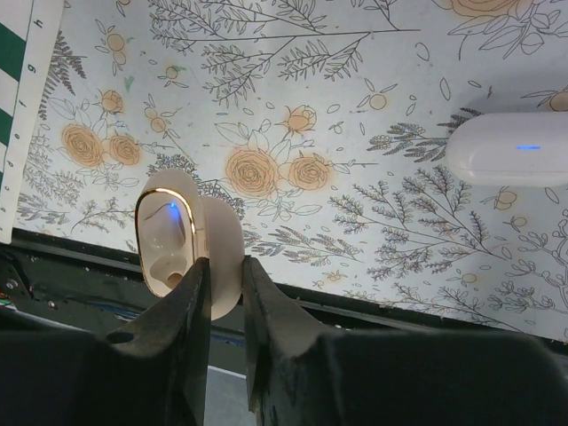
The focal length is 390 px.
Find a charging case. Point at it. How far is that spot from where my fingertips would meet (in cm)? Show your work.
Where the fingertips would meet: pixel (226, 264), depth: about 14.9 cm
Charging case: pixel (511, 148), depth: about 19.3 cm
Forward = object depth - fingertip depth = 19.3 - 14.9 = 4.4 cm
Right of the fingertips: about 14.5 cm
Down from the fingertips: about -5.3 cm
Distance = sqrt(forward^2 + right^2 + down^2) = sqrt(4.4^2 + 14.5^2 + (-5.3)^2) = 16.1 cm
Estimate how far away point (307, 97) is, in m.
0.24
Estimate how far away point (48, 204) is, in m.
0.38
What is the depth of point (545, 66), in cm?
18.8
